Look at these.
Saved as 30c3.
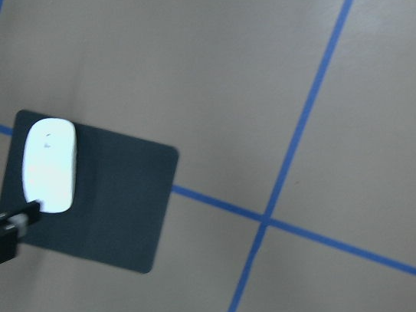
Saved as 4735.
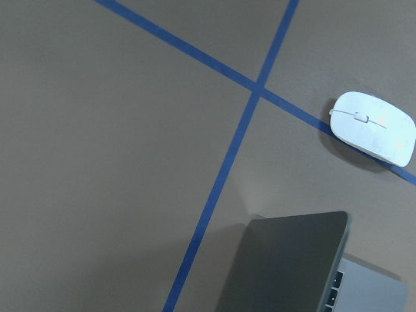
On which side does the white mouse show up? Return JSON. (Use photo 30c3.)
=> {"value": "left"}
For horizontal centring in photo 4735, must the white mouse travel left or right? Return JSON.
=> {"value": "left"}
